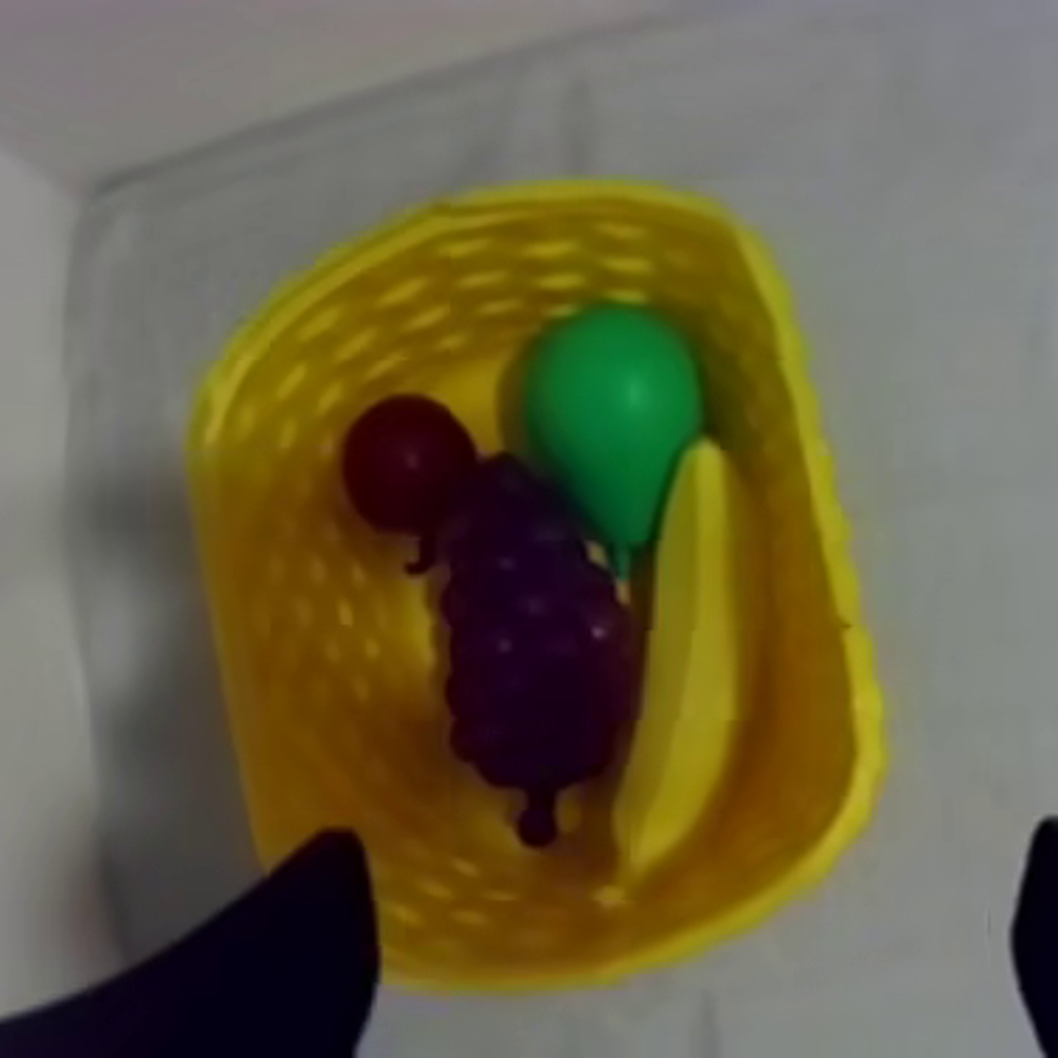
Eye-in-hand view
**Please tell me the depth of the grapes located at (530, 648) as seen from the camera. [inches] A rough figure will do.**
approximately 13 inches

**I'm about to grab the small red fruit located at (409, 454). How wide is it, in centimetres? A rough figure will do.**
approximately 5 centimetres

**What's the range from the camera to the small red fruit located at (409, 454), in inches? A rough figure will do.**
approximately 15 inches

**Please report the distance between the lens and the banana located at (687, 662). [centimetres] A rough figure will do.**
approximately 33 centimetres

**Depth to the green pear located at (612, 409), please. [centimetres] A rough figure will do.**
approximately 35 centimetres

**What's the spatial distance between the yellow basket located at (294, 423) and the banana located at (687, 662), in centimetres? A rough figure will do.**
approximately 15 centimetres

